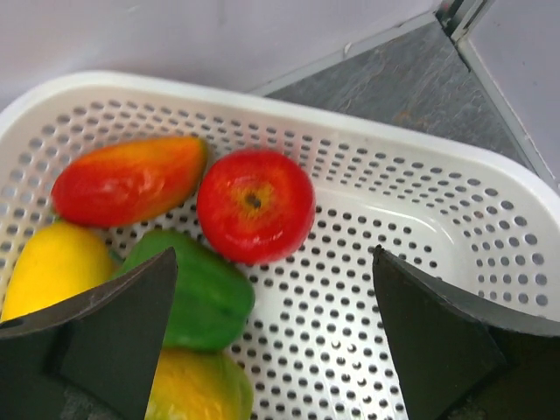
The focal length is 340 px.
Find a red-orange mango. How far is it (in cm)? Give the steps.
Location: (126, 179)
Edges: (52, 201), (205, 165)
Apparent span = √((205 − 52)² + (201 − 165)²) = 157 px
Actual span ≈ 10.8 cm
Distance from the camera = focal length × actual span ÷ apparent span = 340 × 10.8 ÷ 157 = 23.4 cm
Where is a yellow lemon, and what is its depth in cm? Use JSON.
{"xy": [48, 266], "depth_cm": 21.9}
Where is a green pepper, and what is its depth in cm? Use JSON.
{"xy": [197, 297], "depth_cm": 20.8}
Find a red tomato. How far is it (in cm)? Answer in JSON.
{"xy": [255, 206], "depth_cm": 20.9}
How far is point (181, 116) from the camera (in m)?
0.226
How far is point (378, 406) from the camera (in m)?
0.247
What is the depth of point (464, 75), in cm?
29.3
